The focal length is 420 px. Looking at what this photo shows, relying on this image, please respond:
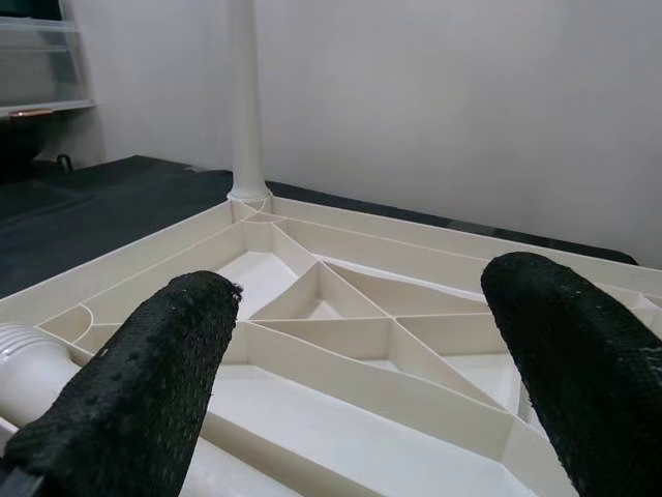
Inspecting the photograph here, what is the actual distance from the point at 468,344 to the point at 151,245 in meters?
0.28

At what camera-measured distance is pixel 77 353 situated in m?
0.24

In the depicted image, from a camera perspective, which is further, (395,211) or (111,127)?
(111,127)

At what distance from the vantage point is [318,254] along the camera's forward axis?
425mm

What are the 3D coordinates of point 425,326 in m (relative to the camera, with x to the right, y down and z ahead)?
(0.059, 0.053, 0.279)

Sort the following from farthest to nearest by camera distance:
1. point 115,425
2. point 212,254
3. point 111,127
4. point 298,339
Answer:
1. point 111,127
2. point 212,254
3. point 298,339
4. point 115,425

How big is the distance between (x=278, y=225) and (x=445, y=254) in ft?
0.56

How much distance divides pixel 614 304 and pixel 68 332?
0.30 meters

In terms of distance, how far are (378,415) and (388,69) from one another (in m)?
0.46

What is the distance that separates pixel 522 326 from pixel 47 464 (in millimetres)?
80

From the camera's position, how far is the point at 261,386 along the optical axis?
0.25m

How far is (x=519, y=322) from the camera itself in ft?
0.28

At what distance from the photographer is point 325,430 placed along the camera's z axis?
0.744ft

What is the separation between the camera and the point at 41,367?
0.732 feet

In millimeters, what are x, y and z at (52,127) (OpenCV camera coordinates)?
(-590, -245, 871)

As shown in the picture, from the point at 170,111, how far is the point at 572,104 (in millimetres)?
636

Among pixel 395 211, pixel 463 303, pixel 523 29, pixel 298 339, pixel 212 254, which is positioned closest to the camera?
pixel 298 339

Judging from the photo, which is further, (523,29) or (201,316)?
(523,29)

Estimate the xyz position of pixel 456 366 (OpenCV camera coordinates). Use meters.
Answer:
(0.076, 0.076, 0.267)

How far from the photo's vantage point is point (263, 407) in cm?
24.0

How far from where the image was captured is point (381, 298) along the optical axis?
0.33 meters

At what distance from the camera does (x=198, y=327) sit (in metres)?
0.08

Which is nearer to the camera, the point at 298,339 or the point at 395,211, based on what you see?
the point at 298,339
